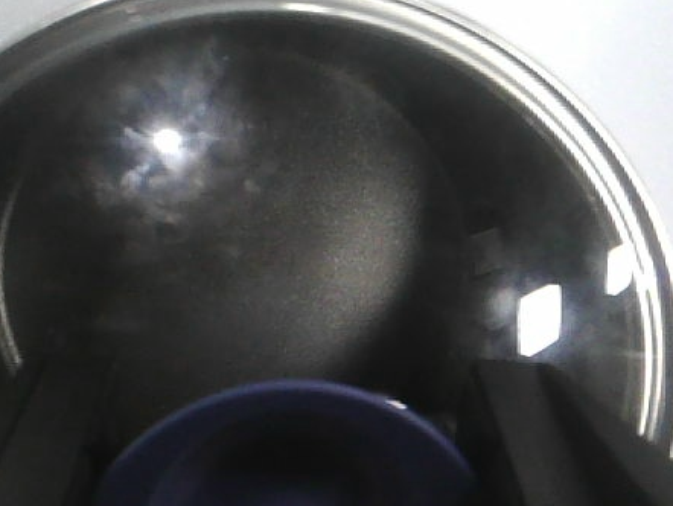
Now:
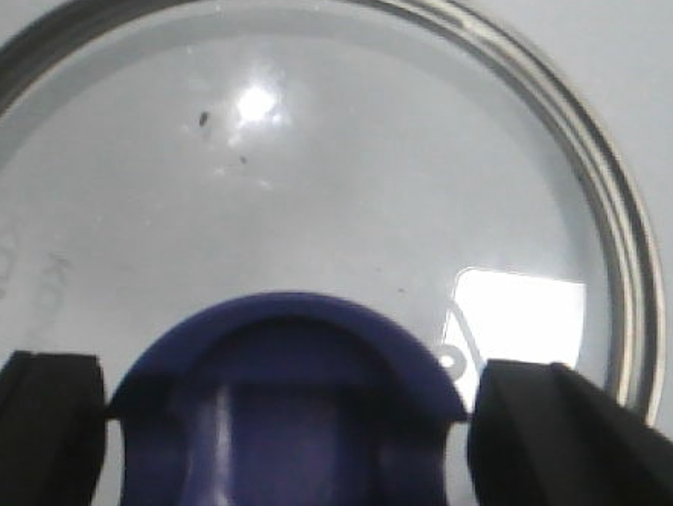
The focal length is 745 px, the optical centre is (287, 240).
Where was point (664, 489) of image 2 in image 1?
on the gripper
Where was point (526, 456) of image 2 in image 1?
on the gripper
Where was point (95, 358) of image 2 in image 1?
on the gripper
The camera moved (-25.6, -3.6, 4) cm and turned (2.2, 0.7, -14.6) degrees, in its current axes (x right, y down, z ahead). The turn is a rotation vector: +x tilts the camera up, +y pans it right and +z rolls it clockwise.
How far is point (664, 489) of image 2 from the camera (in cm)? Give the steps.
In image 1: it moves with the camera, so can't triangulate
Estimated depth ≈ 7.8 cm
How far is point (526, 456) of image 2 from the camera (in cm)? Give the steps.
In image 1: it moves with the camera, so can't triangulate
Estimated depth ≈ 9.1 cm
